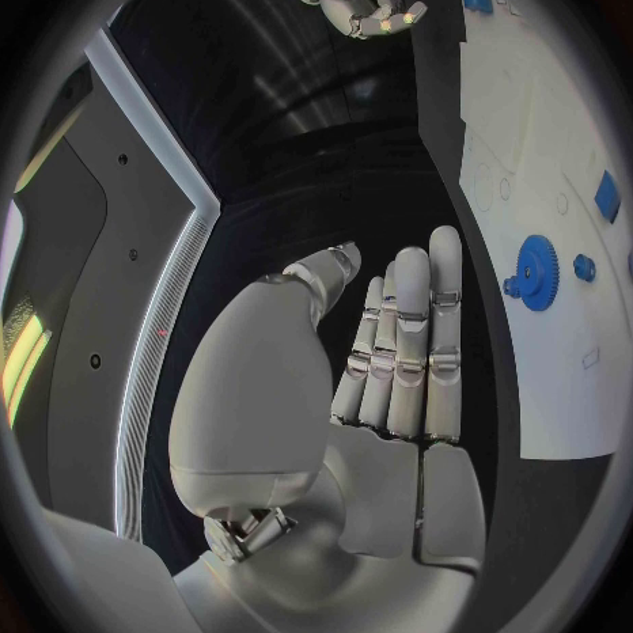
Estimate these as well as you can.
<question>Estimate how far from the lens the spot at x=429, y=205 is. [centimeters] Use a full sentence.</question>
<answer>The distance between the lens and the spot at x=429, y=205 is 73.3 centimeters.</answer>
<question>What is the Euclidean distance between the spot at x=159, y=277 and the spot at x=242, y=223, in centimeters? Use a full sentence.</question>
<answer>The spot at x=242, y=223 lies at a distance from the spot at x=159, y=277 of about 77.9 centimeters.</answer>
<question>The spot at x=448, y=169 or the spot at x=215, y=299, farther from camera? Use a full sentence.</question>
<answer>Checking the spot at x=448, y=169 against the spot at x=215, y=299, the farther from the camera turns out to be the spot at x=215, y=299.</answer>
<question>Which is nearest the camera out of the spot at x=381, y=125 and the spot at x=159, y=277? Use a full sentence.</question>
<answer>In the depth comparison of the spot at x=381, y=125 and the spot at x=159, y=277, the closer one is the spot at x=381, y=125.</answer>
